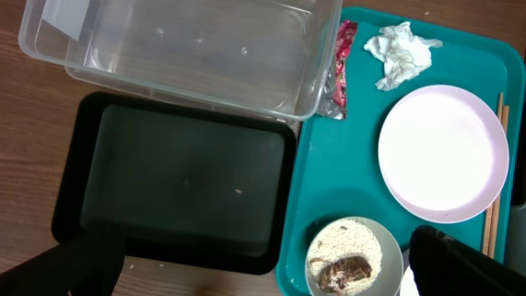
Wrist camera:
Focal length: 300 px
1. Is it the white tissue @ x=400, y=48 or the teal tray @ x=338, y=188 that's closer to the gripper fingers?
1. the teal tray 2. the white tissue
1. the teal tray
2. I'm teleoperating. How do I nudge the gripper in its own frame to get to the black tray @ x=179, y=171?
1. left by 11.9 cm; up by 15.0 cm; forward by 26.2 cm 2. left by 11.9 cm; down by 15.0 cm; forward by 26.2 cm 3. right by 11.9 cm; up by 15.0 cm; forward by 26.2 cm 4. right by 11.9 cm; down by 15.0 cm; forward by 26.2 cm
2. left by 11.9 cm; down by 15.0 cm; forward by 26.2 cm
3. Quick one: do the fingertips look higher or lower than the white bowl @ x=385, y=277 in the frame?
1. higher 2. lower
1. higher
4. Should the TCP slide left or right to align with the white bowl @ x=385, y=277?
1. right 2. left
1. right
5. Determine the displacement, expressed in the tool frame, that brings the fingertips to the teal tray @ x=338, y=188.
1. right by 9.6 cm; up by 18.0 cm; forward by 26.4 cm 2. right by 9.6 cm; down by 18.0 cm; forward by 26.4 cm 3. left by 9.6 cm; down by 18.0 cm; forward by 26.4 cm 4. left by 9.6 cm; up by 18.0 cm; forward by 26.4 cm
2. right by 9.6 cm; down by 18.0 cm; forward by 26.4 cm
